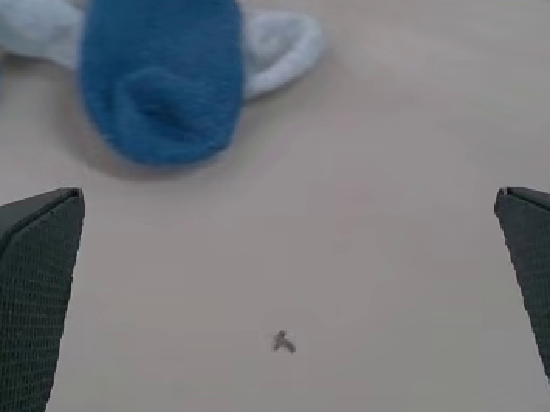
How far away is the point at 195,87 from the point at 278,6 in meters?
0.101

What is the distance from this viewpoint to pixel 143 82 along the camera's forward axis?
265 mm

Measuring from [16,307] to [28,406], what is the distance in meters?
0.014

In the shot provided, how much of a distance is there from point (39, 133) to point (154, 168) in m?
0.058

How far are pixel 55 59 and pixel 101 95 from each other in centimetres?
5.0

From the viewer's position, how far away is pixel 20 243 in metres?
0.074

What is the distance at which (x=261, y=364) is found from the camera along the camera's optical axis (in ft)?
0.691

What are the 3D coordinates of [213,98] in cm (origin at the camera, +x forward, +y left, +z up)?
(27.1, 2.8, 4.8)

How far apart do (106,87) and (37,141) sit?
0.131 feet

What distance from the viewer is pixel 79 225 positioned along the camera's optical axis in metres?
0.099

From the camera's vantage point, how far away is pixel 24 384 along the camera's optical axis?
74 mm

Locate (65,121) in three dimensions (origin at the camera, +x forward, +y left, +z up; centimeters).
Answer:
(27.5, 9.7, 3.9)

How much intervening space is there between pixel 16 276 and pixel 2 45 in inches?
10.06

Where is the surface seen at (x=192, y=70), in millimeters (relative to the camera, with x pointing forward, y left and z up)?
(277, 38, 63)

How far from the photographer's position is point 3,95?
28.4cm

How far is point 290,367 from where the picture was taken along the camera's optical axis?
0.211 meters

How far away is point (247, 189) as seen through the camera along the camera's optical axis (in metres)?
0.258

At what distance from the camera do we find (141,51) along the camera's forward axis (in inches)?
10.87
